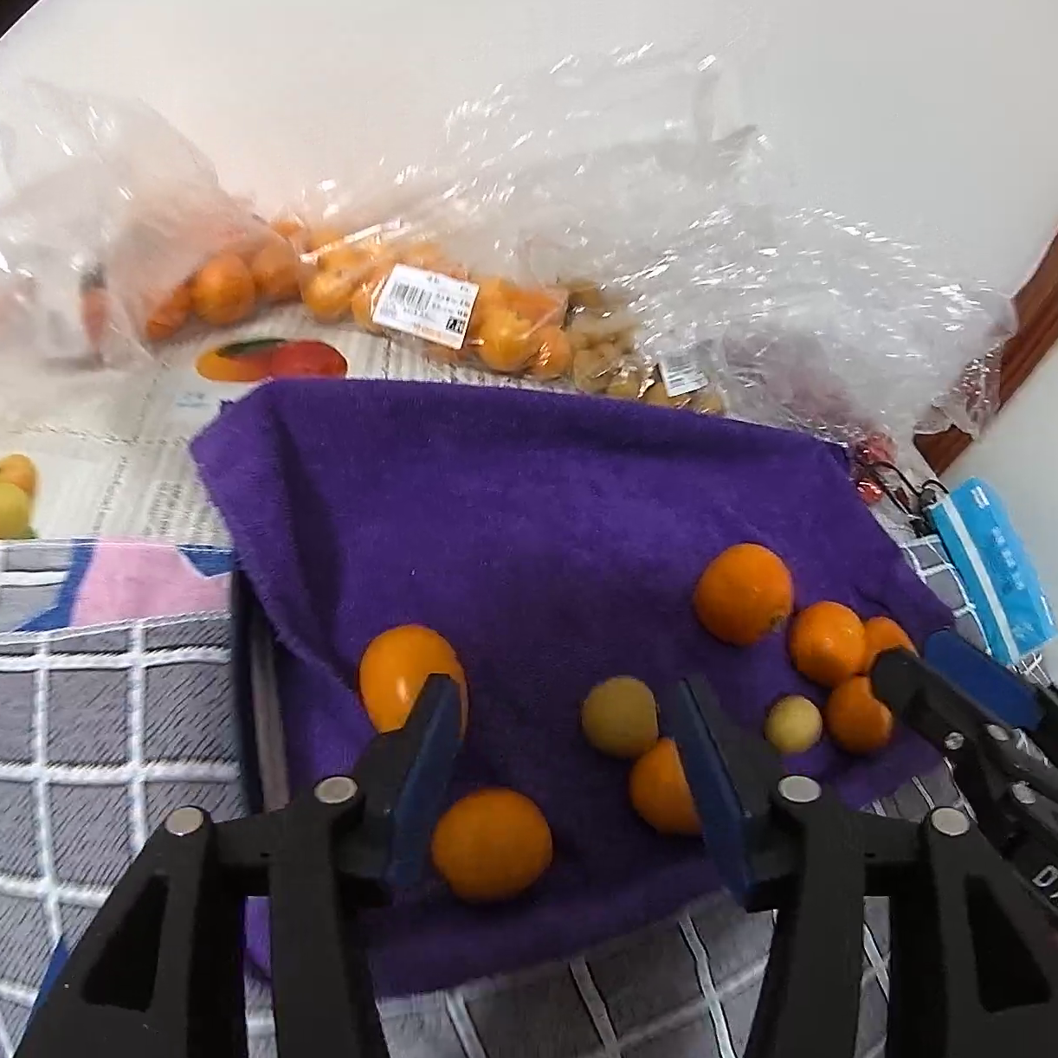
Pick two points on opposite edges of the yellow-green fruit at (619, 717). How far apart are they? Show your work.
True size ~ 2.7 cm
Edge pixels: (619, 677), (619, 758)
Size in the image = 758 - 677 = 81 px
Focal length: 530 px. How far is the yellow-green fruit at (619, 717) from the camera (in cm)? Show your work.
Depth = focal length * true size / size in the image = 530 * 2.7 / 81 = 17.7 cm
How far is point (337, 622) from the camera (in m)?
0.167
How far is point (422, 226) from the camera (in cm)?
25.1
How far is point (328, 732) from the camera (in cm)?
14.2
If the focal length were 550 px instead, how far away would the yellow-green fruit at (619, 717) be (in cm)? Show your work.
Depth = focal length * true size / size in the image = 550 * 2.7 / 81 = 18.3 cm
